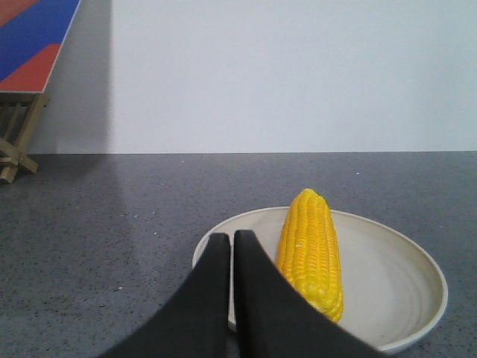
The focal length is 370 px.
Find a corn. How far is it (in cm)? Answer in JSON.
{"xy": [308, 253], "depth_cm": 27.3}
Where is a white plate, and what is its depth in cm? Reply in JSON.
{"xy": [395, 286], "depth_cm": 30.2}
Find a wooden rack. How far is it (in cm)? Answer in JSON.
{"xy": [20, 110], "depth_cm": 62.3}
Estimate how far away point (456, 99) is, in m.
0.657
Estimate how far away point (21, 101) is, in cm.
61.9
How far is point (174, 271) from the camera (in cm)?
33.8
